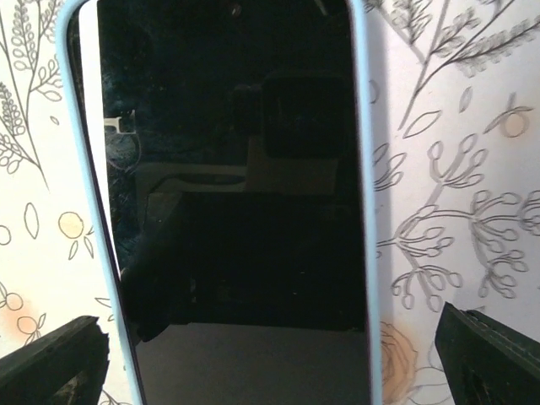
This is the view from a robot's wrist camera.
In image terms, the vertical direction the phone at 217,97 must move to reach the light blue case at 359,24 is up.
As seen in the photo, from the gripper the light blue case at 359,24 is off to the right.
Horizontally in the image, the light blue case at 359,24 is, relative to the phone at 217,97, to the right.
